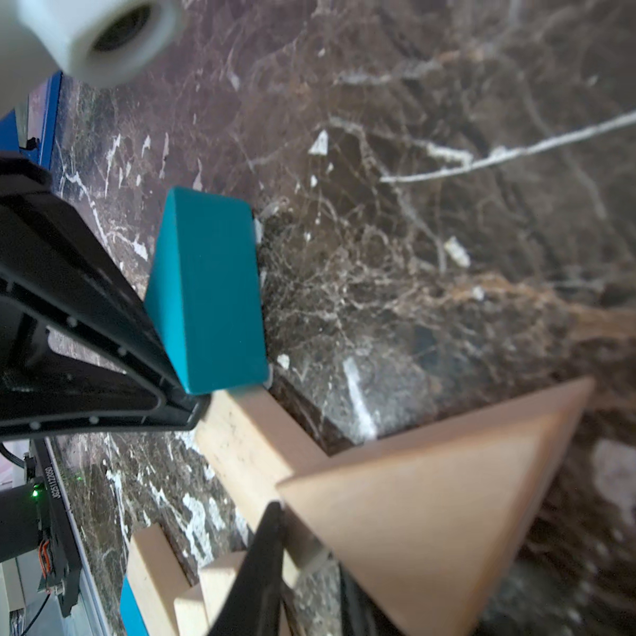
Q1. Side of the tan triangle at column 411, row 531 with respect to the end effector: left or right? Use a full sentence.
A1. For alignment with the tan triangle at column 411, row 531, the direction of travel is right.

